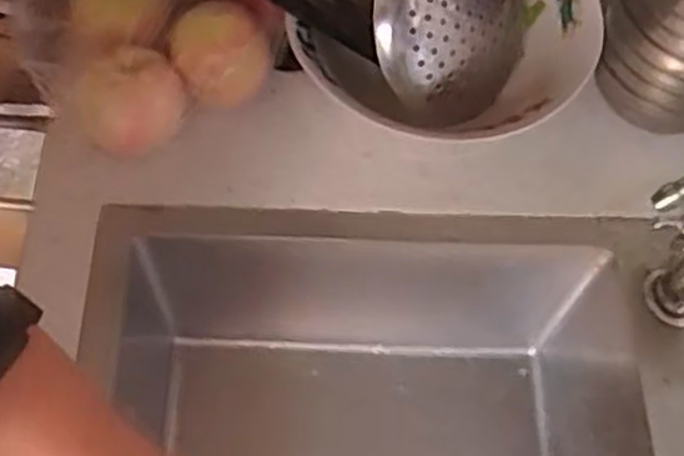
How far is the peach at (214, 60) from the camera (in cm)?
65.6
